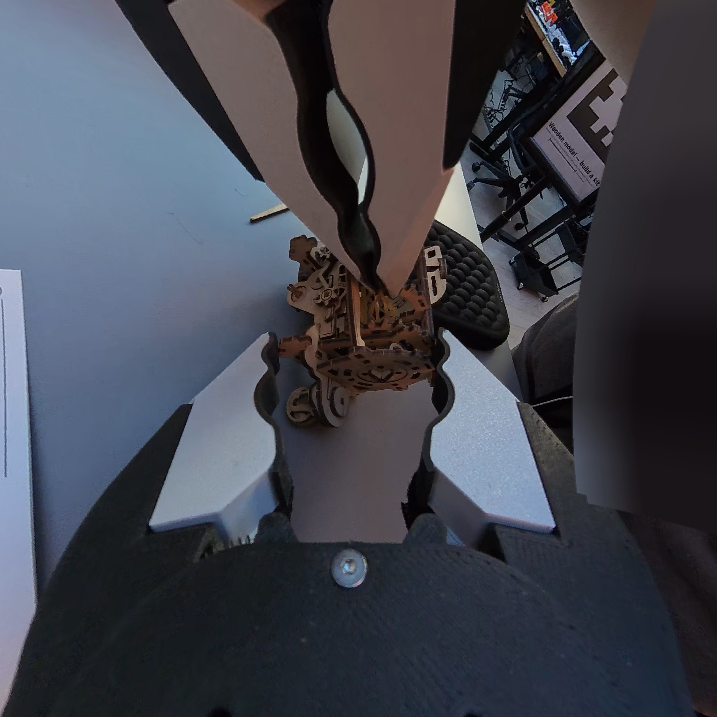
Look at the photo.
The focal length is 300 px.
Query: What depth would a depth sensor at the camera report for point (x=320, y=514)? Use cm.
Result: approximately 15.4 cm
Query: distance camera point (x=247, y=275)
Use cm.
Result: approximately 18.1 cm
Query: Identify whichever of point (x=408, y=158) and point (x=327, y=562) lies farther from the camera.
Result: point (x=408, y=158)
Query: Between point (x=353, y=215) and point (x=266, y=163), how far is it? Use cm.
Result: approximately 3.2 cm
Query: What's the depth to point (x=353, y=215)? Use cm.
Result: approximately 10.7 cm
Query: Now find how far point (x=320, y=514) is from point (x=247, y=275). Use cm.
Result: approximately 14.1 cm
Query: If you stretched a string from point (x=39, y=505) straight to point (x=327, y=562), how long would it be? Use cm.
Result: approximately 11.8 cm
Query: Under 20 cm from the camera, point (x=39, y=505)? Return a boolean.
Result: true
